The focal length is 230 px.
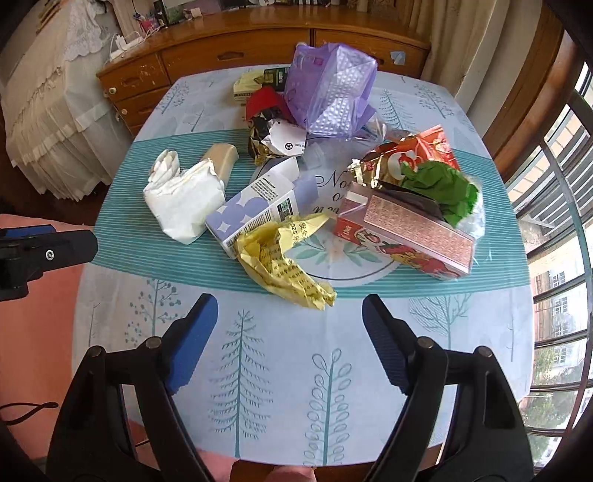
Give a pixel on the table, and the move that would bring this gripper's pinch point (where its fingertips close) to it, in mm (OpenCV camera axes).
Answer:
(122, 303), offset (-208, 52, 85)

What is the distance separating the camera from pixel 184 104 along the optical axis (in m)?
0.375

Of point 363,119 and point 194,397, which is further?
point 363,119

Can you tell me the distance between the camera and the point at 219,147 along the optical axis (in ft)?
0.885

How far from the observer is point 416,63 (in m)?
0.474

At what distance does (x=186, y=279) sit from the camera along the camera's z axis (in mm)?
227

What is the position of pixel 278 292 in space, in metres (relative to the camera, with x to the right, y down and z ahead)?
(-0.010, 0.052, 0.191)

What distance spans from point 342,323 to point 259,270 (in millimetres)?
95

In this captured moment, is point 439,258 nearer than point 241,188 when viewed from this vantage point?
Yes

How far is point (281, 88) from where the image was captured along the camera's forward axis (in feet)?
1.025

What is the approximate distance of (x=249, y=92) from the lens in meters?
0.319

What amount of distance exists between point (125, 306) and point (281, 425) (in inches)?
8.66

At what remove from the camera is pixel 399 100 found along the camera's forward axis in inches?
13.80

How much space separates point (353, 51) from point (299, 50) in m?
0.107

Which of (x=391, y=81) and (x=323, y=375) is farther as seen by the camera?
(x=391, y=81)

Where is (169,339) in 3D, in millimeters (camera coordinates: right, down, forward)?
(-49, 44, 76)

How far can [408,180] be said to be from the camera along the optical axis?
0.192 m

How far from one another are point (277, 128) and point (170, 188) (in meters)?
0.136
